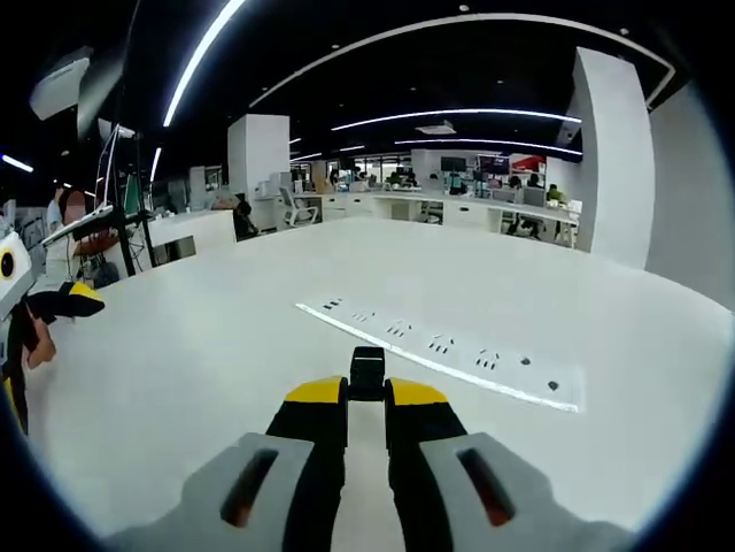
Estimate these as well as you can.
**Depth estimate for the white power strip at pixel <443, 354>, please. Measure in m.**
Close to 0.193 m.

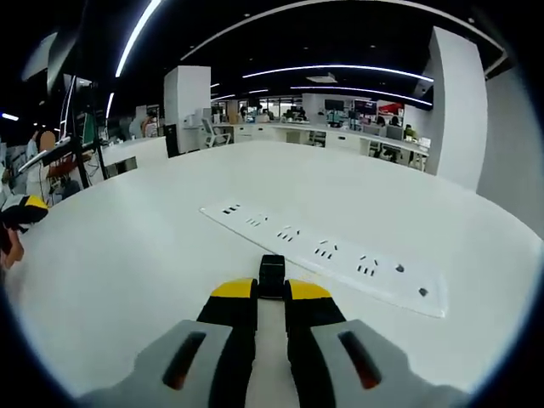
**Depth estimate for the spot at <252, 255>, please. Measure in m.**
Close to 0.166 m.

